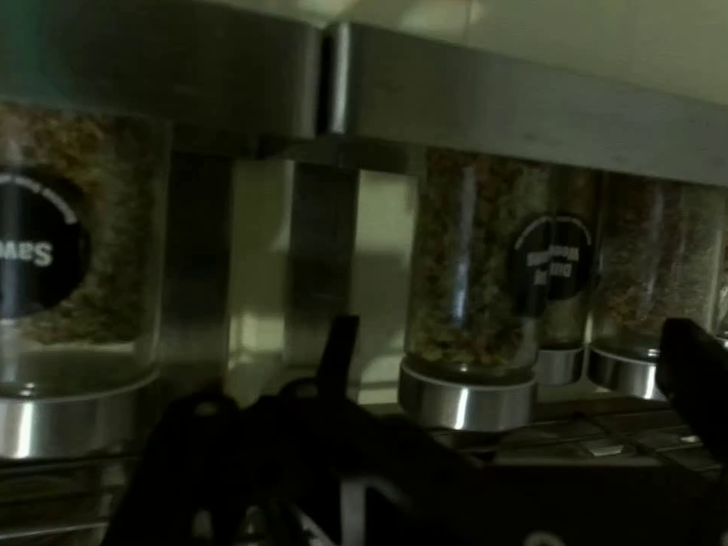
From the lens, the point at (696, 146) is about 16.7 centimetres away.
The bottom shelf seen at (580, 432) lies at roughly 24.8 centimetres from the camera.
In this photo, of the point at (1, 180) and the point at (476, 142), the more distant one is the point at (476, 142).
